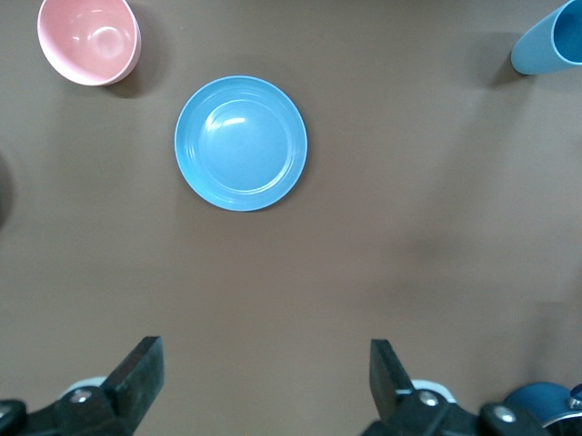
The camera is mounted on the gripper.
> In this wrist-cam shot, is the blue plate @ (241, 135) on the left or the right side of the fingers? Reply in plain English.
The blue plate @ (241, 135) is positioned to the gripper's left.
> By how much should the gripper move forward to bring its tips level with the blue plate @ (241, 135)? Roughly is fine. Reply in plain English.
Measured along the approach axis, the fingertips are short of the blue plate @ (241, 135) by 0.40 m.
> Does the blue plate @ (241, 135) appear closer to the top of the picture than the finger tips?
Yes.
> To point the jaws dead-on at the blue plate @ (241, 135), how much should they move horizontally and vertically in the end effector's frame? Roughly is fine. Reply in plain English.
In gripper coordinates, pointing the fingers straight at the blue plate @ (241, 135) calls for a shift of 0.06 m to the left and 0.14 m up.
